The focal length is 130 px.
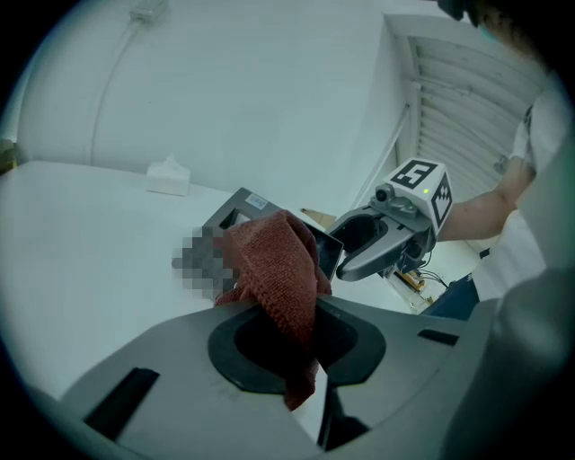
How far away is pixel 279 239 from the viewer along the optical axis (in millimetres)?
78

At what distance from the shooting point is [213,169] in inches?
17.69

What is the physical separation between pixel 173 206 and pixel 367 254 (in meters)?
0.342

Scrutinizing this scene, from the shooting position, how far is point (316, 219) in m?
1.156

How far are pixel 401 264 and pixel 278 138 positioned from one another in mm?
618

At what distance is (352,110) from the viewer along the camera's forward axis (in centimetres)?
65.3

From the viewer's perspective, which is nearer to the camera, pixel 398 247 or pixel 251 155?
pixel 398 247

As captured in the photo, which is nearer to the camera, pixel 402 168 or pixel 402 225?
pixel 402 225

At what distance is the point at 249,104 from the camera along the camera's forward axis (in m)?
0.377

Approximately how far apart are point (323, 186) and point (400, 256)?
894 mm

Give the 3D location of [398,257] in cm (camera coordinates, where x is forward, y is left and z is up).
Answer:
(12.6, -12.3, -3.3)

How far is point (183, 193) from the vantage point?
26.6 cm

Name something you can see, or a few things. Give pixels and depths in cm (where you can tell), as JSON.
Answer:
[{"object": "cloth", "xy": [275, 269]}, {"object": "white tissue box", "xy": [167, 175], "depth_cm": 22.3}]

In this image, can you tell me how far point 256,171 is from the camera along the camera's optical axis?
569mm

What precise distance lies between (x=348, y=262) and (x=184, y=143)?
0.549m

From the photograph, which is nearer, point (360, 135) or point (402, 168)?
point (402, 168)

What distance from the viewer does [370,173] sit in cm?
135.0

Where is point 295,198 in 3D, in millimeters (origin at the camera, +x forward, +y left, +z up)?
(835, -39, 188)
